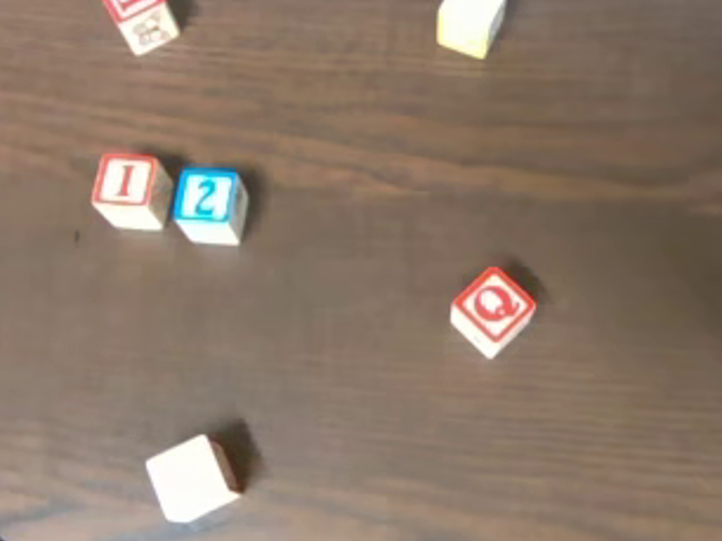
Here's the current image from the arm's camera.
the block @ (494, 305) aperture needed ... 0.035 metres
